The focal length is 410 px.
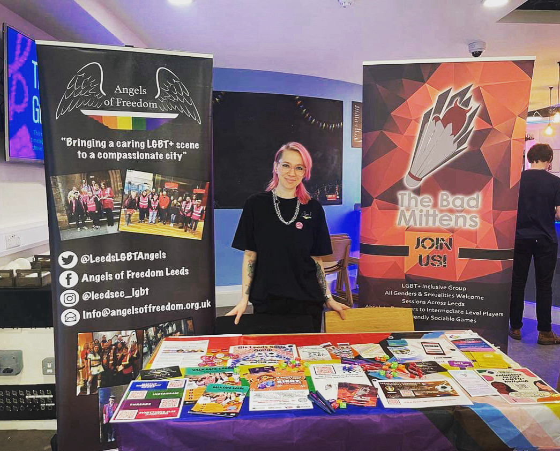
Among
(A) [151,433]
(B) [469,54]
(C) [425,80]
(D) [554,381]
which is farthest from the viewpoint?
(B) [469,54]

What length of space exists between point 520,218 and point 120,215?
322 centimetres

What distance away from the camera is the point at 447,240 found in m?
2.37

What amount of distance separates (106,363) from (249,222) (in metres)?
1.01

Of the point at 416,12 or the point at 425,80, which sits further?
the point at 416,12

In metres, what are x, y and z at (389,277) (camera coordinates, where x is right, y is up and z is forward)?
(0.67, -0.32, 2.47)

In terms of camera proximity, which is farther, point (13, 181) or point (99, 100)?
point (13, 181)

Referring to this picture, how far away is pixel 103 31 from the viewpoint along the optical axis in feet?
9.86

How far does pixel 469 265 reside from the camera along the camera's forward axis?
2355 millimetres

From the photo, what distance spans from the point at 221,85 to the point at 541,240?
346 cm

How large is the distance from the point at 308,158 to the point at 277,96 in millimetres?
2781

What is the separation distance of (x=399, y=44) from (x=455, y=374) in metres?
3.35

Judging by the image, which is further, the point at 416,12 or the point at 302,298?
the point at 416,12

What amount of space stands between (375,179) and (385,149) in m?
0.18

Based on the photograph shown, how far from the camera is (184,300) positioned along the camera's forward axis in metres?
2.14

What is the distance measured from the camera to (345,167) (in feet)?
17.4

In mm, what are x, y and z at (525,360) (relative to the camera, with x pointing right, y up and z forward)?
(1923, -1060, 3203)

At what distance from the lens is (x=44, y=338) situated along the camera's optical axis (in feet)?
7.94

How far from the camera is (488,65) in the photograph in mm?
2240

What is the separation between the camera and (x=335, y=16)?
3.14 meters

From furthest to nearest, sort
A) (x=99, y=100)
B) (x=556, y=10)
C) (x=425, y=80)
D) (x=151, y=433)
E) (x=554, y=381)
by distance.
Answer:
(x=556, y=10)
(x=554, y=381)
(x=425, y=80)
(x=99, y=100)
(x=151, y=433)

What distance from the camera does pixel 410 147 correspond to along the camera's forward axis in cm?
238

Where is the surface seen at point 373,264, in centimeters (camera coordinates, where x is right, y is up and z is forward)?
(57, -24, 250)
